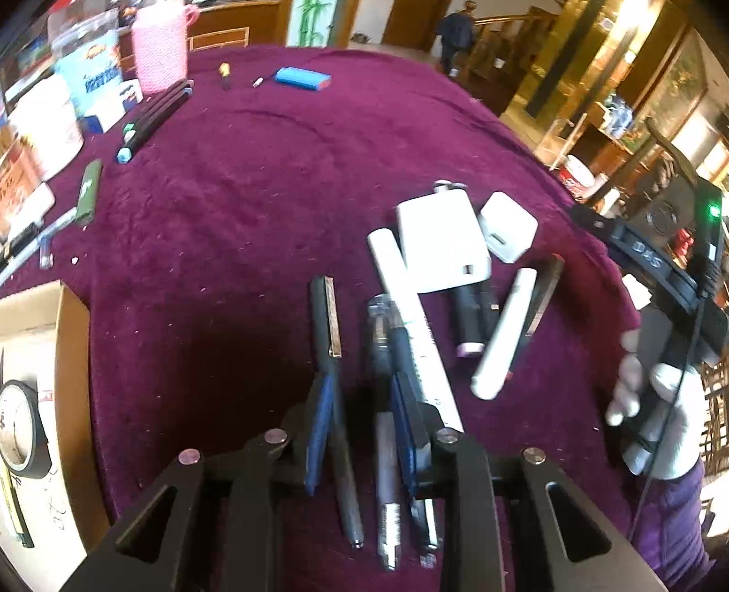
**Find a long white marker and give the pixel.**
(410, 327)

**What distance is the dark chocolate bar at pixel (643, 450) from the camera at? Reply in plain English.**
There isn't a dark chocolate bar in this view.

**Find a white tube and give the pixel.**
(504, 336)

